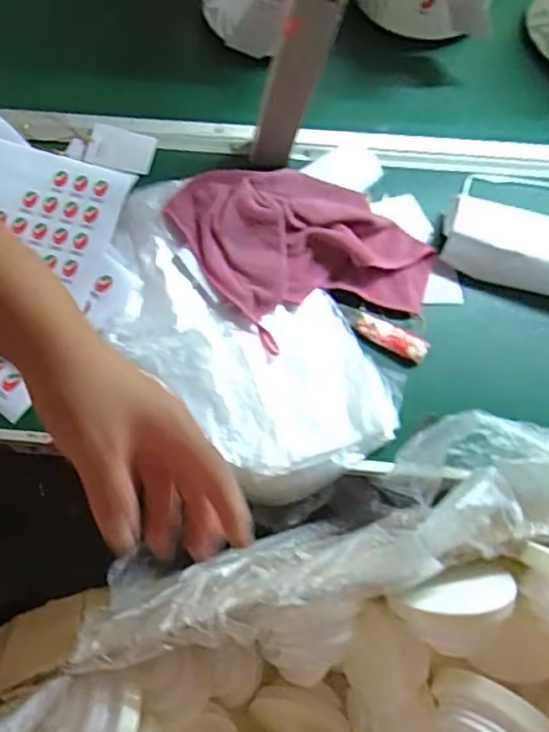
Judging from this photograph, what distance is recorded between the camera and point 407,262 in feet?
2.207

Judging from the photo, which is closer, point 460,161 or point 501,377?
point 501,377

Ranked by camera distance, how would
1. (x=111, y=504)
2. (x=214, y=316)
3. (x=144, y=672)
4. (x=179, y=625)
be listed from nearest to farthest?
1. (x=111, y=504)
2. (x=179, y=625)
3. (x=144, y=672)
4. (x=214, y=316)

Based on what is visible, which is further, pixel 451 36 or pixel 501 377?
pixel 451 36

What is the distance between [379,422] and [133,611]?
0.899 ft

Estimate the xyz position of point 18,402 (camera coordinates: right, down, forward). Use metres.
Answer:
(-0.241, 0.034, 0.542)

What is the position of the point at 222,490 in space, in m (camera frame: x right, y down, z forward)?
(-0.031, 0.064, 0.323)

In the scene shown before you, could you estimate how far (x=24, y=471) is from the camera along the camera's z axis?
1.126 metres

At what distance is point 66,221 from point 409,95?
1.402 feet

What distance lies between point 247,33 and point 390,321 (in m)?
0.365

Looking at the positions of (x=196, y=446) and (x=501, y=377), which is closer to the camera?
(x=196, y=446)

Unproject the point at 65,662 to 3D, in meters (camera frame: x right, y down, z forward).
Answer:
(-0.147, 0.206, 0.410)

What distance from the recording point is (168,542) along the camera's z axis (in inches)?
13.82

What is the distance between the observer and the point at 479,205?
0.708m

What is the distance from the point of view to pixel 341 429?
59.0 centimetres

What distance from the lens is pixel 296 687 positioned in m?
0.570

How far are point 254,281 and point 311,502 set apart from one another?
0.222 metres

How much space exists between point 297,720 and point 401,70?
702 mm

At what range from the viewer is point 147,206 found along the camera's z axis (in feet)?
2.073

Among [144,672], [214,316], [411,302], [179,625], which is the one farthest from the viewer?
[411,302]

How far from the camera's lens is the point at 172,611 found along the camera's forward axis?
44.3cm

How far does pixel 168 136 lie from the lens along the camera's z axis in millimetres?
678

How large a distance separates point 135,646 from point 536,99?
2.412 ft
